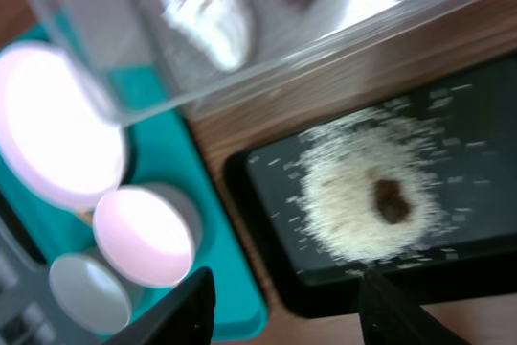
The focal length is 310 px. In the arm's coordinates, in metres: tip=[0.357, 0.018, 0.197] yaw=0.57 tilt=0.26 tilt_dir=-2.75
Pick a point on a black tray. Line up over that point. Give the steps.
Black tray: pixel (516, 249)
Spot straight below the gripper: (344, 128)
Offset right in the image: about 0.160 m
Offset up in the image: about -0.098 m
Image right, in the arm's axes = (cos(yaw), sin(yaw)) = (cos(0.57), sin(0.57)) = (0.842, 0.540)
Image up, in the arm's axes = (-sin(yaw), cos(yaw)) = (-0.540, 0.842)
Move = offset right * image right + offset up * image up = 0.160 * (0.842, 0.540) + (-0.098) * (-0.540, 0.842) = (0.188, 0.004) m
New position = tip + move = (0.357, 0.018) + (0.188, 0.004) = (0.545, 0.022) m
Length of the move = sqrt(0.188^2 + 0.004^2) = 0.188 m
Lined up before moving (within 0.02 m)? 0.188 >= 0.02, so no
